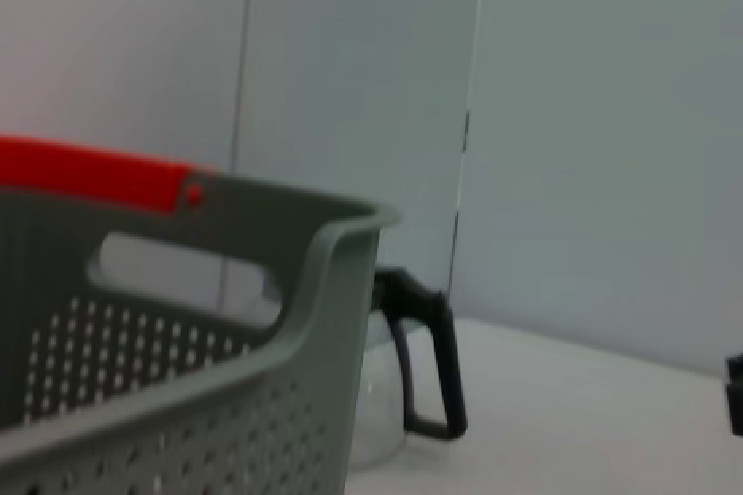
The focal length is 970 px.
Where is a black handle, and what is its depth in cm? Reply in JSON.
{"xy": [401, 296], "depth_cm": 59.7}
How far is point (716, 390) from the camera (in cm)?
84.3
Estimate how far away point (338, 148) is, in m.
0.770
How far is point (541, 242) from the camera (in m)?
0.964
